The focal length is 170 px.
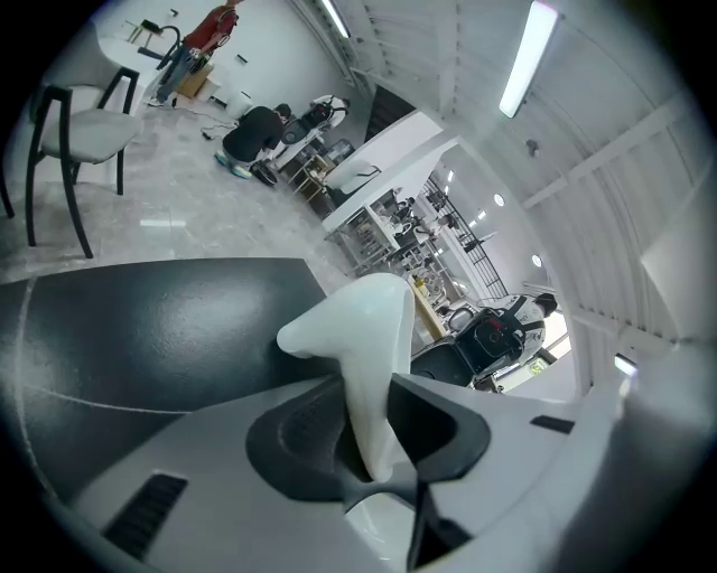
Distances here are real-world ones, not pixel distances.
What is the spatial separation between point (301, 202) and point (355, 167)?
128.7 centimetres

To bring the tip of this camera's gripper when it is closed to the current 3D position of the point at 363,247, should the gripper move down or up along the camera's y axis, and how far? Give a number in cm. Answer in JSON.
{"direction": "up", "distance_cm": 70.3}

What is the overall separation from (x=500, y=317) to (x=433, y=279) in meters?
1.781

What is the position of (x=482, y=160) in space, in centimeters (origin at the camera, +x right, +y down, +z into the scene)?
(177.5, -189.1, 179.6)

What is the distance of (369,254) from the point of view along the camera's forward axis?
2.522 meters

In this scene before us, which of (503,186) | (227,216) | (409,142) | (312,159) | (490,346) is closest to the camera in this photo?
(490,346)

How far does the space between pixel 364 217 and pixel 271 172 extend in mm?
1616

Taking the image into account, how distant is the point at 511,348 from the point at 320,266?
1.855 m

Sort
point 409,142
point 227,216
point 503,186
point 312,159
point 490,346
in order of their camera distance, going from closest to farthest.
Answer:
point 490,346 < point 227,216 < point 503,186 < point 312,159 < point 409,142

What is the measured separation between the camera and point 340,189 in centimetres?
305.2

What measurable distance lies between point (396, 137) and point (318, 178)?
5.476 ft

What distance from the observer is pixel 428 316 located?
4.143 feet

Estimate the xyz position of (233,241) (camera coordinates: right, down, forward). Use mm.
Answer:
(-932, -356, 1047)

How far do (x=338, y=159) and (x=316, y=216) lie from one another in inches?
67.11

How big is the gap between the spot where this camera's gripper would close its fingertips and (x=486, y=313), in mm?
1152

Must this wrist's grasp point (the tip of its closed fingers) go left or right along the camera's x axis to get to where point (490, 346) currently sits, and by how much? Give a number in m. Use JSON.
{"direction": "right", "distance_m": 0.774}

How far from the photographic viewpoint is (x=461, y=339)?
0.951 metres

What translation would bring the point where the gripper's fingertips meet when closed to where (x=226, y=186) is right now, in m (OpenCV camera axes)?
(-1.268, -1.028, 1.090)

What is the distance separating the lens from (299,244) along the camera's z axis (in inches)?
70.12

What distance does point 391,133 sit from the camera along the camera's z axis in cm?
238.2

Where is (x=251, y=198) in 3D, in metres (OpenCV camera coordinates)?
(-1.127, -0.941, 1.447)

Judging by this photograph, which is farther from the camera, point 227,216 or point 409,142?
point 409,142

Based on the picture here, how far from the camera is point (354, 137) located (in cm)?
369.6

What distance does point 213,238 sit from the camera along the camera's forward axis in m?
0.905

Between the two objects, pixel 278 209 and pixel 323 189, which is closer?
pixel 278 209

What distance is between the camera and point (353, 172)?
9.500ft

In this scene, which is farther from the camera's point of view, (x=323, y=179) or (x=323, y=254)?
(x=323, y=179)
